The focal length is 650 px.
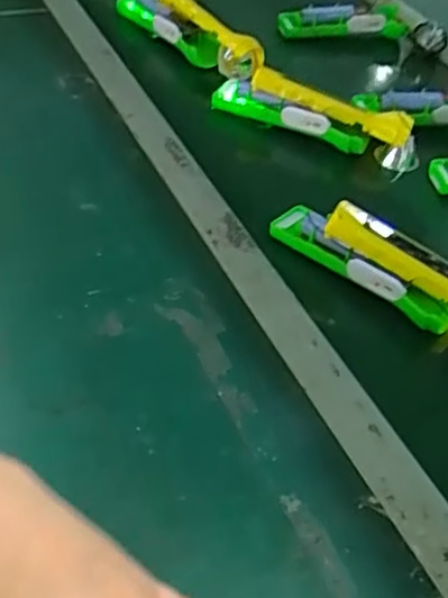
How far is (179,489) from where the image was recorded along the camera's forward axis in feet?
1.26

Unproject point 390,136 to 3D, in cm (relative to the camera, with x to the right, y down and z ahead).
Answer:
(16.0, -15.6, 67.9)

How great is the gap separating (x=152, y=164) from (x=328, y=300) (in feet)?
0.67

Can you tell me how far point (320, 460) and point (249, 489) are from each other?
0.05 m

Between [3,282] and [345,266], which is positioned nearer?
[3,282]

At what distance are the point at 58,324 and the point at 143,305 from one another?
65 millimetres

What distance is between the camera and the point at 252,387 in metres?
0.45

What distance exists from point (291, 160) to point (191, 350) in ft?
1.05

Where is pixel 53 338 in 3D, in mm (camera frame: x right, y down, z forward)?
(-121, 28, 453)

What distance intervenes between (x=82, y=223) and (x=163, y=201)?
0.08 meters

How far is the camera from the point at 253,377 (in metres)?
0.46

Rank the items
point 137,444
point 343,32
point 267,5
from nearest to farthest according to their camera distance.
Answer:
1. point 137,444
2. point 343,32
3. point 267,5

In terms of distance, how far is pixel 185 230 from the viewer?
0.55m

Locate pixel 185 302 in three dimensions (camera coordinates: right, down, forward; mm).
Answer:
(-29, 3, 497)

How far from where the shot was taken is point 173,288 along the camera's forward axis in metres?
0.51

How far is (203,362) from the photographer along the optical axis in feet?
1.51

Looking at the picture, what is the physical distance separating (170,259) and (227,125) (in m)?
0.28

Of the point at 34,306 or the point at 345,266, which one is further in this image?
the point at 345,266

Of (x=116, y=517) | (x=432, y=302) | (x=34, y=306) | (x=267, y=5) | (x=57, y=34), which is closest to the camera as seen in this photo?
(x=116, y=517)

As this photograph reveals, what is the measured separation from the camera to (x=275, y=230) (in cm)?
57.2

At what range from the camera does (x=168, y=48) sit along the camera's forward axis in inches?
31.91

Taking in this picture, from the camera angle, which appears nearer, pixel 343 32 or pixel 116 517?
pixel 116 517

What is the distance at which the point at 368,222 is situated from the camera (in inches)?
20.82
